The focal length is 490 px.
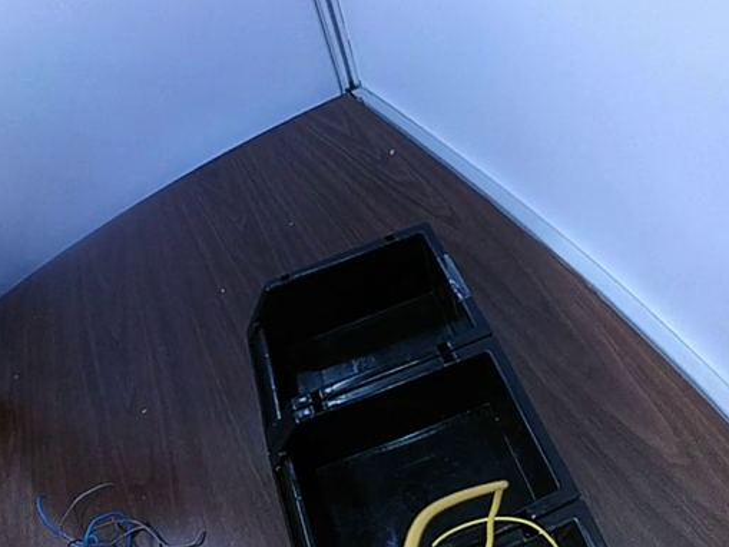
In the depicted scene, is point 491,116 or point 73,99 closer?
point 491,116

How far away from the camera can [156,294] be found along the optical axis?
1.749ft

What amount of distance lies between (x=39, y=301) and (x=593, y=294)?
2.293ft

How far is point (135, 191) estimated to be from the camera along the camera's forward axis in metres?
0.726

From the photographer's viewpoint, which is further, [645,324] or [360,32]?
[360,32]

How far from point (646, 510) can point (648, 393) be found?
0.313ft

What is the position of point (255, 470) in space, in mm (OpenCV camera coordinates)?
(-90, 158, 366)

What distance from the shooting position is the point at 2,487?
1.321 feet

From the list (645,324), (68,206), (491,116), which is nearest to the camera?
(645,324)

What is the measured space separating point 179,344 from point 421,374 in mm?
285

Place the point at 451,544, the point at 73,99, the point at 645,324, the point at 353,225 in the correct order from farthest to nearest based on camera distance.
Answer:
the point at 73,99 → the point at 353,225 → the point at 645,324 → the point at 451,544

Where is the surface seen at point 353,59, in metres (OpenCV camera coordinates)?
(-0.022, -0.348, 0.742)

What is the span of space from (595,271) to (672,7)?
0.264 metres

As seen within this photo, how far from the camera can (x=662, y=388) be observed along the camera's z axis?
32.6 centimetres

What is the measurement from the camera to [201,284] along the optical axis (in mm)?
524

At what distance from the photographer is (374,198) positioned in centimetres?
54.9

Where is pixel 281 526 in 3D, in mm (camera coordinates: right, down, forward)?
(-65, 190, 331)

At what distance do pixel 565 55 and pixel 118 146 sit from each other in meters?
0.633

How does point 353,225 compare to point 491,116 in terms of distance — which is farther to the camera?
point 353,225

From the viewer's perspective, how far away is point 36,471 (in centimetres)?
40.8

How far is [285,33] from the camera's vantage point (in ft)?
2.267

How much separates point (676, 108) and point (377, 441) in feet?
1.036

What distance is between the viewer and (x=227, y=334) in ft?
1.535
